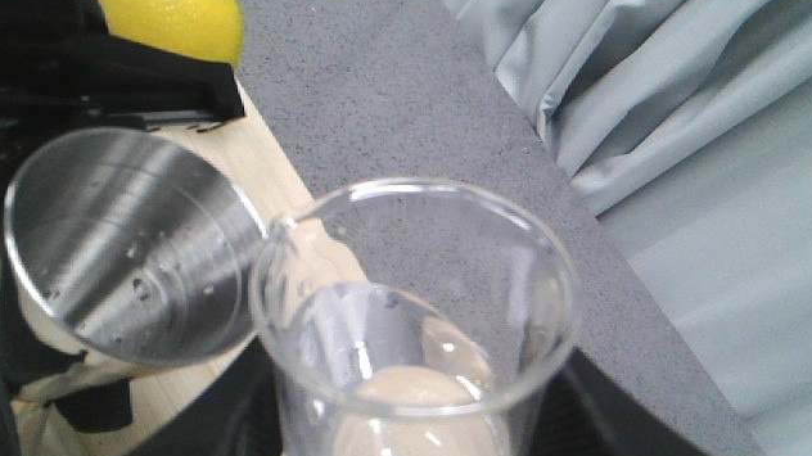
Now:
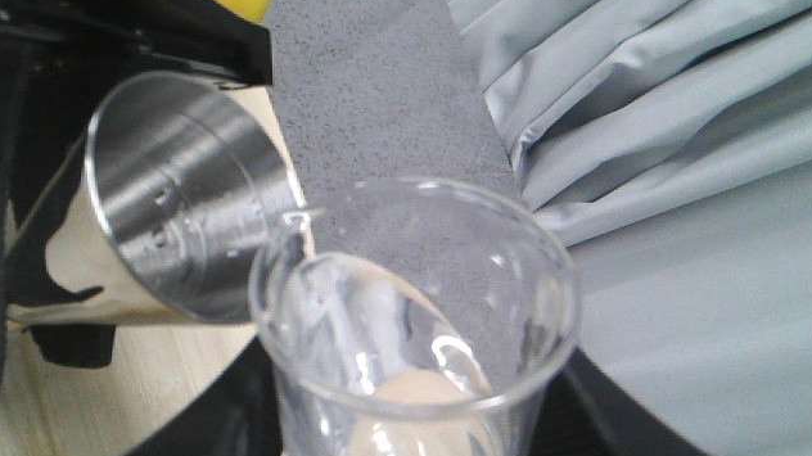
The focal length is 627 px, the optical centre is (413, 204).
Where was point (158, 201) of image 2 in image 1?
[129, 254]
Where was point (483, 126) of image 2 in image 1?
[501, 104]
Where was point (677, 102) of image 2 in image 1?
[692, 29]
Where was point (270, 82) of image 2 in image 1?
[243, 114]
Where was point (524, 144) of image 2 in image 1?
[546, 111]
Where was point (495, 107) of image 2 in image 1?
[509, 82]
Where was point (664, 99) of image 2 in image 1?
[678, 30]
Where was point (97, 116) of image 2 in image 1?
[12, 188]
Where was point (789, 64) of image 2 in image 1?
out of view
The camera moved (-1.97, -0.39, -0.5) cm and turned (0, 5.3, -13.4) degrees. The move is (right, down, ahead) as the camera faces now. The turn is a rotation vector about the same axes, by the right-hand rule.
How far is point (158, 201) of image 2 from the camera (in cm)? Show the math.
Same point in image 1: (129, 254)
Lens distortion: small
Without the rotation = (129, 254) rotated by (0, -5.3, 13.4) degrees = (52, 179)
Shift in x = 52 − 158 = -106 px
Pixels from centre = 52 − 413 = -361 px
Depth = (focal length × move right − pixels from centre × move ahead) ÷ shift = (627 × (-1.97) − (-361) × (-0.5)) ÷ (-106) = (-1235.19 − 180.5) ÷ (-106) = -1415.69 ÷ (-106) = 13.4 cm
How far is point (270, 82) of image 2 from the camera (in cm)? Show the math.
Same point in image 1: (243, 114)
Lens distortion: small
Without the rotation = (243, 114) rotated by (0, -5.3, 13.4) degrees = (206, 67)
Shift in x = 206 − 270 = -64 px
Pixels from centre = 206 − 413 = -207 px
Depth = (focal length × move right − pixels from centre × move ahead) ÷ shift = (627 × (-1.97) − (-207) × (-0.5)) ÷ (-64) = (-1235.19 − 103.5) ÷ (-64) = -1338.69 ÷ (-64) = 20.9 cm
